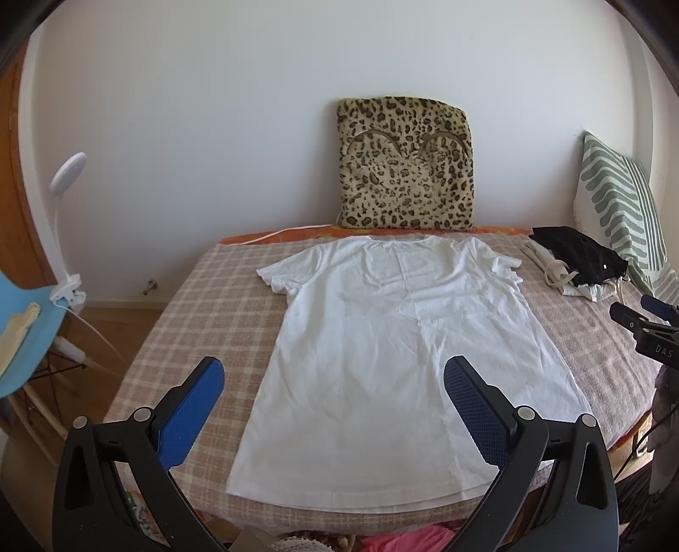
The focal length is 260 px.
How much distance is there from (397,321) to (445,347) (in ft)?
0.264

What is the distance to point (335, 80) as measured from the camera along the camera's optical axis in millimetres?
530

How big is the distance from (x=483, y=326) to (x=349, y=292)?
0.221 metres

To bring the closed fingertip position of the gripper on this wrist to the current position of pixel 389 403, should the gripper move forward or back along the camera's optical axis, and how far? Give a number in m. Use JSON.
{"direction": "forward", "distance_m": 0.130}

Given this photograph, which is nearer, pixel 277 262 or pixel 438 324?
pixel 438 324

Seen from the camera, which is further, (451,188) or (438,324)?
(451,188)

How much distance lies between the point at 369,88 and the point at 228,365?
2.277ft

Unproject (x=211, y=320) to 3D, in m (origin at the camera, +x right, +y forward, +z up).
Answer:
(-0.209, 0.400, -0.066)

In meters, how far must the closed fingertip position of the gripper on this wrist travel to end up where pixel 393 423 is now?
0.168

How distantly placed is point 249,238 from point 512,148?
0.845m

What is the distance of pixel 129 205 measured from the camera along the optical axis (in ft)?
2.282

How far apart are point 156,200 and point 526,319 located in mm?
1037

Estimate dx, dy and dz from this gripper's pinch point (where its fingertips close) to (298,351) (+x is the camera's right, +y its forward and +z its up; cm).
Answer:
(-4.8, 19.9, -5.6)

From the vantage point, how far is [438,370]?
0.939ft

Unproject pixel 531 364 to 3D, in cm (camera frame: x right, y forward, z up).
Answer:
(27.4, 27.6, -11.7)

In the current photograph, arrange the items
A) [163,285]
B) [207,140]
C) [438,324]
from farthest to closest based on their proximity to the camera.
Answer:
[163,285]
[207,140]
[438,324]

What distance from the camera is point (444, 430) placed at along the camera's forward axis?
22.0 centimetres

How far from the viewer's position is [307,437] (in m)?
0.232

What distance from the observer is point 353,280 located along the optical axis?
45.1 centimetres

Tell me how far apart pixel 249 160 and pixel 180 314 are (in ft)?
1.515

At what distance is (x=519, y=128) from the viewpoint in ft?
1.836

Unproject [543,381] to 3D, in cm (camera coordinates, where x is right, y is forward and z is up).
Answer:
(28.3, 25.0, -13.7)

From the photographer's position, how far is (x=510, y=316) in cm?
36.2

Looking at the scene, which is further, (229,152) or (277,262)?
(229,152)

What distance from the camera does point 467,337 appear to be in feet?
1.058

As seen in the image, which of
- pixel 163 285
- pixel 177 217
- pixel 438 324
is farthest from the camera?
pixel 163 285

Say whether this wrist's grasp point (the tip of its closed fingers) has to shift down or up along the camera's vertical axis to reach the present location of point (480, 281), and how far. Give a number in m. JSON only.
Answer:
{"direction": "up", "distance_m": 0.034}
